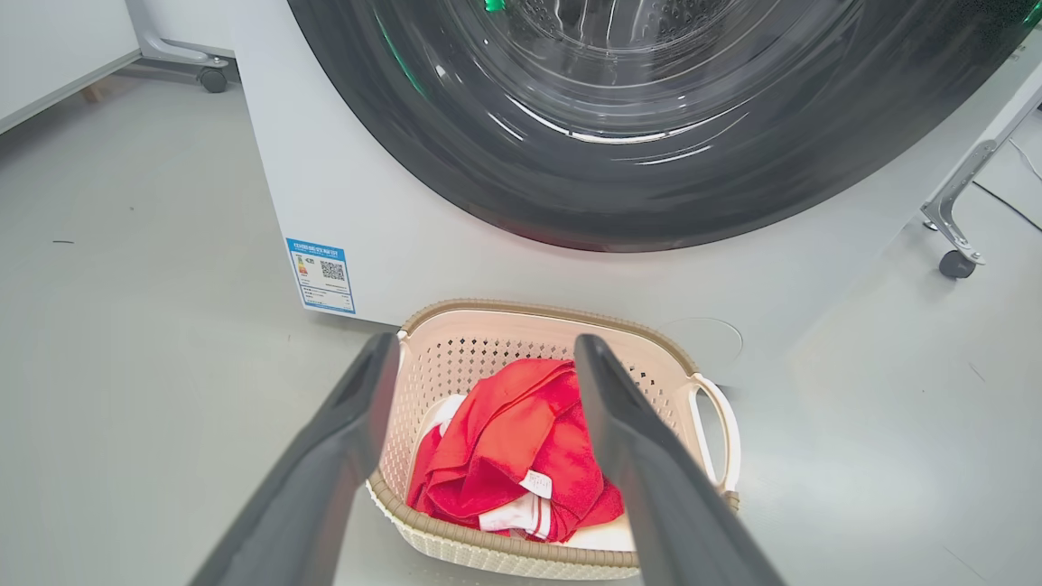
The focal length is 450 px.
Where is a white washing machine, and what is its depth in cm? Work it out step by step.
Position in the image: (637, 138)
Opposite edges: (265, 169), (957, 169)
Apparent size = 957 - 265 = 692 px
Real size ~ 55.4 cm
Distance from the camera = focal length * real size / apparent size = 450 * 55.4 / 692 = 36.0 cm
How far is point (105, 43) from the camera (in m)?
0.727
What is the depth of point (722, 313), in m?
0.437
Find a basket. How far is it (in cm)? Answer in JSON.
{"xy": [464, 337], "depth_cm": 43.9}
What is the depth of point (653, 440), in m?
0.076
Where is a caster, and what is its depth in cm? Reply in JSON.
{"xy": [953, 266], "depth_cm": 79.5}
